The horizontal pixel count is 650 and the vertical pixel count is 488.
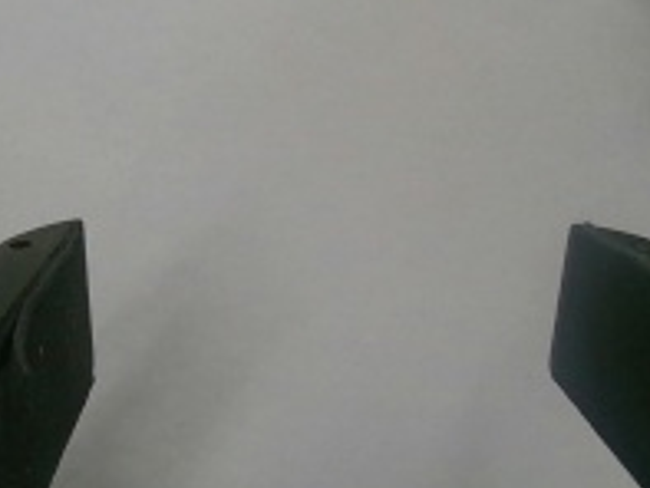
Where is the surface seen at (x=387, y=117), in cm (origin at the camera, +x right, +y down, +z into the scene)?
(1.8, -3.7, 21.5)

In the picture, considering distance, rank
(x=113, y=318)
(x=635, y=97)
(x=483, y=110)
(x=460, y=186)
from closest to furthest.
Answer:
(x=113, y=318), (x=460, y=186), (x=483, y=110), (x=635, y=97)

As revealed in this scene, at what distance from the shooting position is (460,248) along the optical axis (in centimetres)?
20.1

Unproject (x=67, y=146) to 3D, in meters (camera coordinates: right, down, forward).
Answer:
(-0.061, -0.023, 0.165)

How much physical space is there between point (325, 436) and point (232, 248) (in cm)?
4.8

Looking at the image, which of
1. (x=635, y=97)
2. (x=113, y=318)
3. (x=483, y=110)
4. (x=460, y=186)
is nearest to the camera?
(x=113, y=318)

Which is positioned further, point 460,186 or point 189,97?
point 460,186

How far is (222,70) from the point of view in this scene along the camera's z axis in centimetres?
19.7

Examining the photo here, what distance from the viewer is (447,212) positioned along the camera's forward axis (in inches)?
8.10

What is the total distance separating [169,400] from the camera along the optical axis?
5.73 inches

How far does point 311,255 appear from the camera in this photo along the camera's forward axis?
0.179 metres

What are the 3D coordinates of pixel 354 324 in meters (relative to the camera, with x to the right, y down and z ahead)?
(0.007, 0.020, 0.174)

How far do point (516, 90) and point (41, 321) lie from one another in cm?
20.2

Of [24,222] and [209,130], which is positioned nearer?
[24,222]

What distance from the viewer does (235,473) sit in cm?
14.4

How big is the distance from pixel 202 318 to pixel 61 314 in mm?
72

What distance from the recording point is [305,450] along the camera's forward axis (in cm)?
15.3

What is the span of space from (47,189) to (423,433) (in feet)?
0.337

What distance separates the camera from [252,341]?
0.161m

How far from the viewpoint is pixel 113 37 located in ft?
0.613

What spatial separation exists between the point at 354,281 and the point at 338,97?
0.060 m

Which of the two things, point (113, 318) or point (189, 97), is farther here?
point (189, 97)

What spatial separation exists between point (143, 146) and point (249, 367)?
0.200 feet
